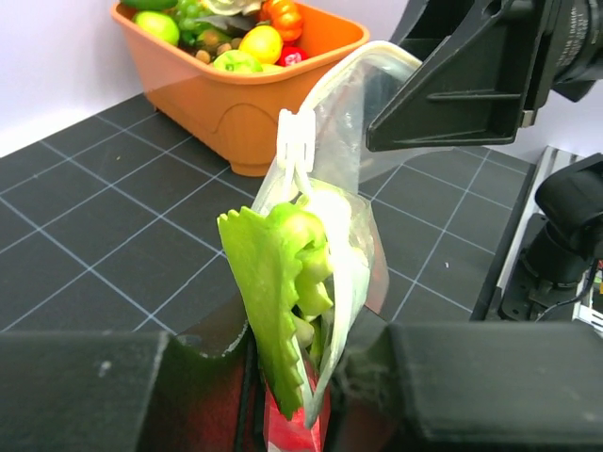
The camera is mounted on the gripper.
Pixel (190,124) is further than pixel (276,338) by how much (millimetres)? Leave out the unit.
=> 502
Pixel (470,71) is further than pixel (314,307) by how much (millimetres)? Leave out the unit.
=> 103
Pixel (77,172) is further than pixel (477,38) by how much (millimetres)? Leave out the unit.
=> 387
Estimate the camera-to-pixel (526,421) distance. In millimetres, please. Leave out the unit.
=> 29
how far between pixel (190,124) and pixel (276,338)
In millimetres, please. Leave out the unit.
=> 560
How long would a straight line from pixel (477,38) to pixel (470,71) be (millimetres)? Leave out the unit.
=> 15
